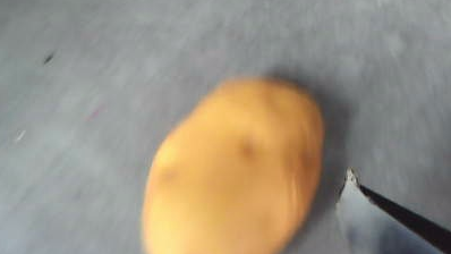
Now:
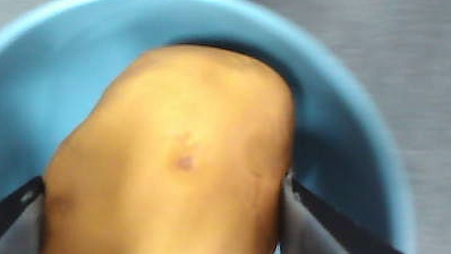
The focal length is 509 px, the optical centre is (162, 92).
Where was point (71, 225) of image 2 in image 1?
moved
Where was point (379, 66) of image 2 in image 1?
out of view
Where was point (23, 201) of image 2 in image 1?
on the gripper
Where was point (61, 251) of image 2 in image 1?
moved
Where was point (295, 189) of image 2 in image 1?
on the gripper
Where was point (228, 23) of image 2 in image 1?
moved
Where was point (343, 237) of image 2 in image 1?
on the gripper
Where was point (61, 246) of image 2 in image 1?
moved
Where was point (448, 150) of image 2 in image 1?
out of view
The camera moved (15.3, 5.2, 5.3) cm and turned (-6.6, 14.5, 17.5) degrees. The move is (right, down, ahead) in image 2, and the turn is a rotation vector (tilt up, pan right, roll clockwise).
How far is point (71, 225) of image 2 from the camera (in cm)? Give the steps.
In image 1: it moved, so can't triangulate
Estimated depth ~ 11.4 cm
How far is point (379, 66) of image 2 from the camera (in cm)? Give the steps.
In image 1: out of view, so can't triangulate
Estimated depth ~ 17.9 cm
